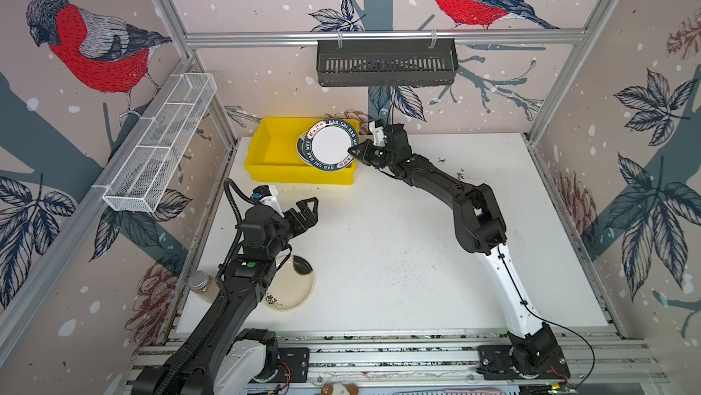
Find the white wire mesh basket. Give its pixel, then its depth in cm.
(140, 183), 71.7 cm
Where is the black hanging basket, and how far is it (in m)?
(340, 62), 0.972 m
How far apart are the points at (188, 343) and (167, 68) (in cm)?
80.2
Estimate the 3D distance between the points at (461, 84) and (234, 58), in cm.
77.4
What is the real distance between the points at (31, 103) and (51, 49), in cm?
11.2
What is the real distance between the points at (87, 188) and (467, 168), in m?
1.064
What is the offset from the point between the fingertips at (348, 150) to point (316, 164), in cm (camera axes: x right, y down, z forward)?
-10.4, 4.7, -0.9
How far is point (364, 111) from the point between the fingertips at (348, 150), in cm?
24.6
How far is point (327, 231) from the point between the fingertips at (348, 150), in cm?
26.6
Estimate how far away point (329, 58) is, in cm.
97.9
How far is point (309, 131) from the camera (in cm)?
105.2
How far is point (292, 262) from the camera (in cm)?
91.2
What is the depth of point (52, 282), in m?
0.529
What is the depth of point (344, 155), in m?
1.035
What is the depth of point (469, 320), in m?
0.821
